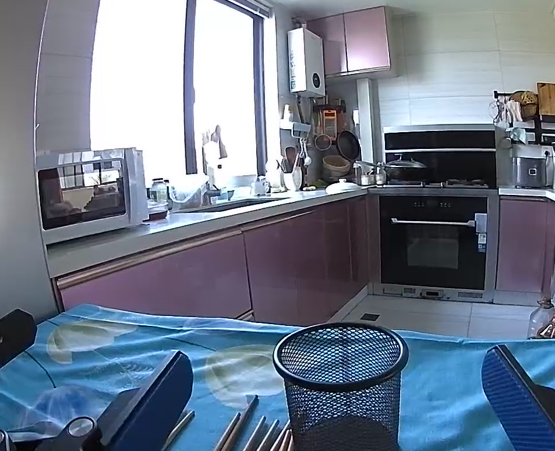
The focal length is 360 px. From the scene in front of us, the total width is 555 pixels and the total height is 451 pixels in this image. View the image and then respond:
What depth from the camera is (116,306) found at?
84.0 centimetres

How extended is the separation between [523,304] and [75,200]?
2538 mm

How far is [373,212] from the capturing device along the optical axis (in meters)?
2.46

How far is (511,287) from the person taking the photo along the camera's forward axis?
2.00 meters

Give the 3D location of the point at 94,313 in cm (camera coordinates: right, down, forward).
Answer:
(-34.4, 15.2, 58.6)

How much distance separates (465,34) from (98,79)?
8.695 ft

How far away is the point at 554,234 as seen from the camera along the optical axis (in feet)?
5.88

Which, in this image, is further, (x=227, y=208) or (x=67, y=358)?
(x=227, y=208)

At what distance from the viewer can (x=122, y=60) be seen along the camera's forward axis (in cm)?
151.8

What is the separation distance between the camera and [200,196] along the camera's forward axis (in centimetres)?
176.7

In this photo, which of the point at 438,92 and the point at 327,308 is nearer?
the point at 327,308

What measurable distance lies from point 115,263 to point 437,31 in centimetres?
290.7

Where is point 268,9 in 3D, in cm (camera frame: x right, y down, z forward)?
(-13.2, -165.0, 237.5)

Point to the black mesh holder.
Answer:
(342, 404)

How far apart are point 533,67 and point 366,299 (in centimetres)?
230.1

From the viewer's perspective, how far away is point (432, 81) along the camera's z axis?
8.425ft

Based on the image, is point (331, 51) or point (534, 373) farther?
point (331, 51)

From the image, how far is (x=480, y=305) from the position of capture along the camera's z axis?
2.08 metres
